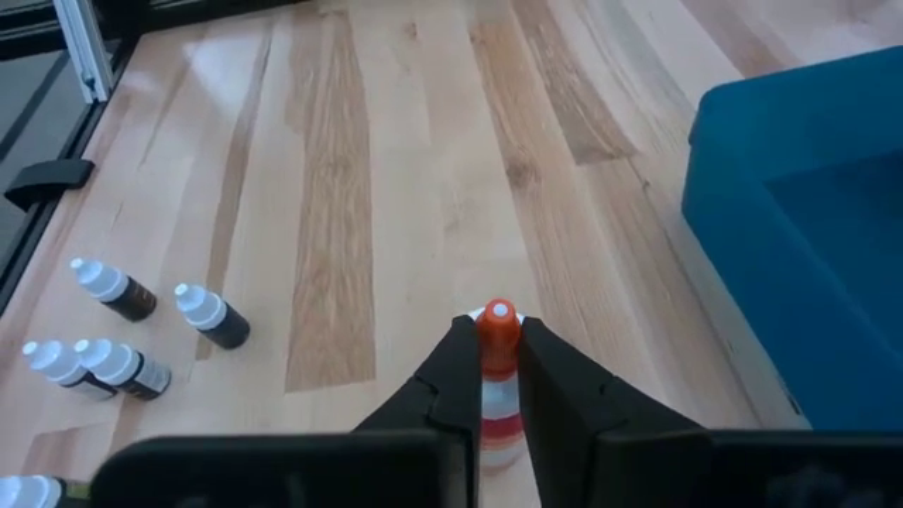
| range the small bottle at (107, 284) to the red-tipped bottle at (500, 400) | 23 cm |
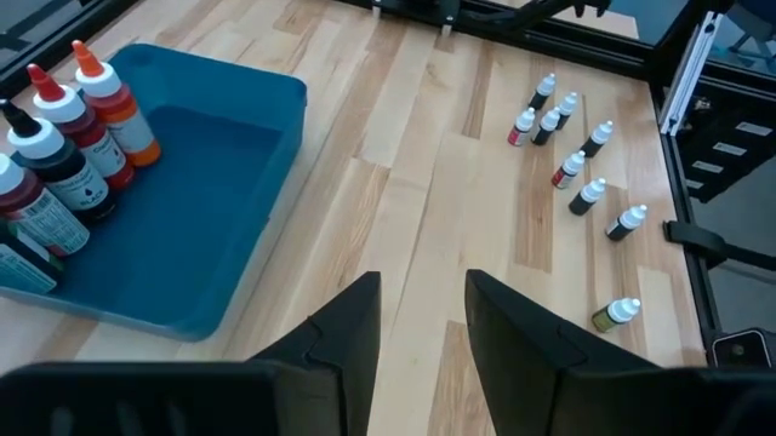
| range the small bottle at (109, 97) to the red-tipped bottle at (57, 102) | 4 cm |
